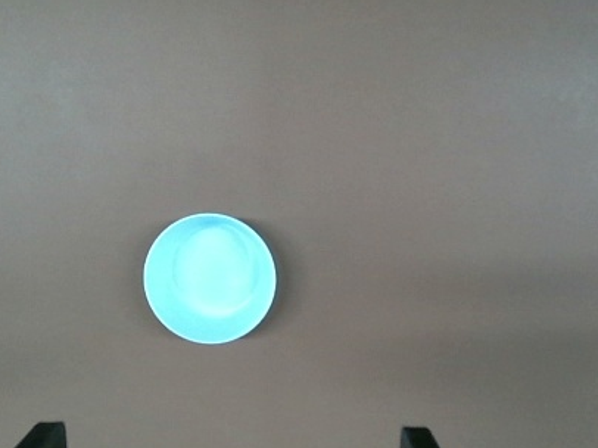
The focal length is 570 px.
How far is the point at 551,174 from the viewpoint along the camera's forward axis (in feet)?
1.786

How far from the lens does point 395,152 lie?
542 mm

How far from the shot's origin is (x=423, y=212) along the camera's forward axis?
1.794ft

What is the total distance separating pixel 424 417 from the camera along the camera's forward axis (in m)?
0.566

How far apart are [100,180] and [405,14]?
1.070 ft

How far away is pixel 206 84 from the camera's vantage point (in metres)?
0.534

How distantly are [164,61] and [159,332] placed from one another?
0.857 feet

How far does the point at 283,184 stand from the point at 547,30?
0.922 feet

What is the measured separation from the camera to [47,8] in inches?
20.72

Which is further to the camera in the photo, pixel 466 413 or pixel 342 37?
pixel 466 413

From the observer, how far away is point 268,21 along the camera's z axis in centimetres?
52.9

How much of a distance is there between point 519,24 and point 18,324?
56.0 cm

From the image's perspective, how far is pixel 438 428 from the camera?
567mm

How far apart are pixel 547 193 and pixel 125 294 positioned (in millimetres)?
416

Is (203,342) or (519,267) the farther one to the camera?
(519,267)

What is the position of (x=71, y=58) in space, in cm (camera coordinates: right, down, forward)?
(-21.5, -15.7, 53.1)

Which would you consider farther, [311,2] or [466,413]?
[466,413]

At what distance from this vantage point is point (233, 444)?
56.8 centimetres

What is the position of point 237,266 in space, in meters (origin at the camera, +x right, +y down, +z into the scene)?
(-0.059, 0.041, 0.548)

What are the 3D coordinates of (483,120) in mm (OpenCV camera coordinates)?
(172, -97, 539)

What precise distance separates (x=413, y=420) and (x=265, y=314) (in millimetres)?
181
